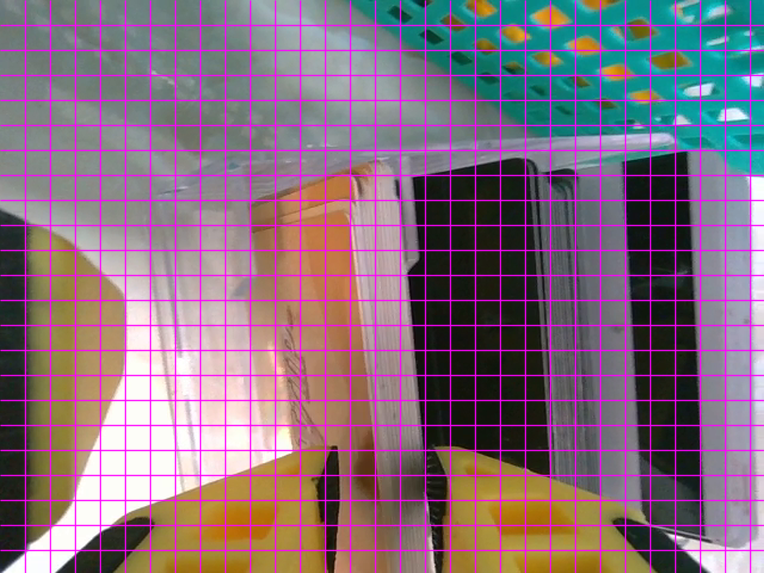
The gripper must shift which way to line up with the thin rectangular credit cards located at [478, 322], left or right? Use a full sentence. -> In the photo, the thin rectangular credit cards located at [478, 322] are found to the right of the gripper.
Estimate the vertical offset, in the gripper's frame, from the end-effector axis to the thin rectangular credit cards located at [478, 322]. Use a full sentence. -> The vertical component of the thin rectangular credit cards located at [478, 322]'s offset from the gripper axis, in the wrist image, is 3 cm up.
